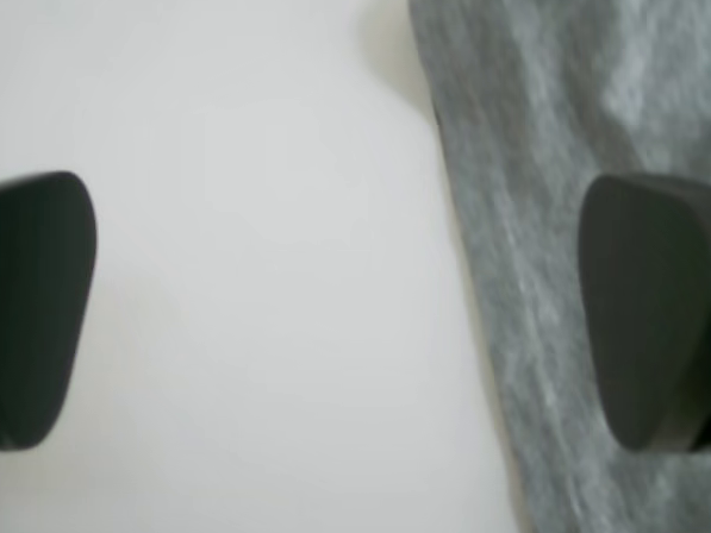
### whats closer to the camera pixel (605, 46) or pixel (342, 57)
Pixel (605, 46).

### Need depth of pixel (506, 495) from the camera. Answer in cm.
26cm.

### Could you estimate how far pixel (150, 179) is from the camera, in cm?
32cm.

